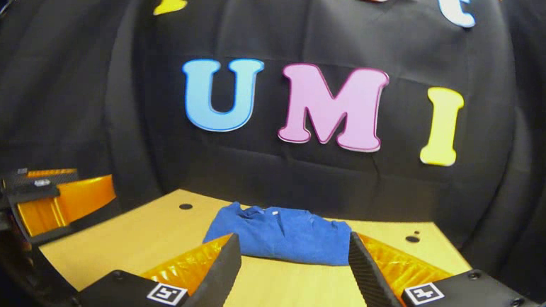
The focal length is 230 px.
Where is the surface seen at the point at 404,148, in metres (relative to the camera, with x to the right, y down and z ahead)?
(0.444, -0.012, 0.676)

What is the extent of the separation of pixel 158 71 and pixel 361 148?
34.58 inches

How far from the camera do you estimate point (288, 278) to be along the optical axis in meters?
0.46

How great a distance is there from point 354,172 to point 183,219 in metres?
0.62

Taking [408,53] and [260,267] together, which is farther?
[408,53]

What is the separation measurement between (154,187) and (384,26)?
122.7 cm

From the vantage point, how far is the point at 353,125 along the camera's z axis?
697mm

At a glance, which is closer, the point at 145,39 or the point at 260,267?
the point at 260,267

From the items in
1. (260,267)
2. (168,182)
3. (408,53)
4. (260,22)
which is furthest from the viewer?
(168,182)

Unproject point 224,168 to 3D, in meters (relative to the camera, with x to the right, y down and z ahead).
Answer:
(-0.191, 0.065, 0.870)

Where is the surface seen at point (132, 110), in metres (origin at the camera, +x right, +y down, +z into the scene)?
(-0.619, -0.197, 0.833)

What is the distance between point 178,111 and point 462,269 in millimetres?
1171

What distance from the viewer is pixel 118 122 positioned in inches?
32.14

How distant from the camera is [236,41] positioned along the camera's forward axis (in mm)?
725

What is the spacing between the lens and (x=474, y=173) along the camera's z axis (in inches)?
24.59

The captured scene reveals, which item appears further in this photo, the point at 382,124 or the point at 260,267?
the point at 382,124

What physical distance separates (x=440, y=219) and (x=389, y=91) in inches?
24.61

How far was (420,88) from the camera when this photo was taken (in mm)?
616

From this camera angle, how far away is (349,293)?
0.39 metres

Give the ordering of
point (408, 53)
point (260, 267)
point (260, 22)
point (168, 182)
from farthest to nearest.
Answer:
1. point (168, 182)
2. point (260, 22)
3. point (408, 53)
4. point (260, 267)

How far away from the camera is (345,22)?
0.63 m

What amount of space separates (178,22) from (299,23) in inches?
20.69

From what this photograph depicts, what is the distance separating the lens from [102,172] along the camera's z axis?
83.8 centimetres
